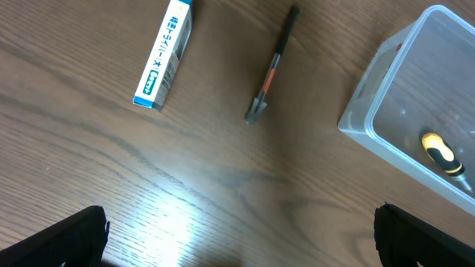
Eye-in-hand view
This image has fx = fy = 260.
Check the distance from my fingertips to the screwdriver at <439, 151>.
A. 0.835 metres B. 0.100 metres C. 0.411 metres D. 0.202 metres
C
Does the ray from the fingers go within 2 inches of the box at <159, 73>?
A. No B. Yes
A
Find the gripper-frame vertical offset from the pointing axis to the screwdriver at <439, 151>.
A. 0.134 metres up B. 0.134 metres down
B
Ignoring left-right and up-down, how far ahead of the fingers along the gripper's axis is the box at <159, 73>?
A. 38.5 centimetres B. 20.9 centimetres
B
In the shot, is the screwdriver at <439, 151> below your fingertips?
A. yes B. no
B
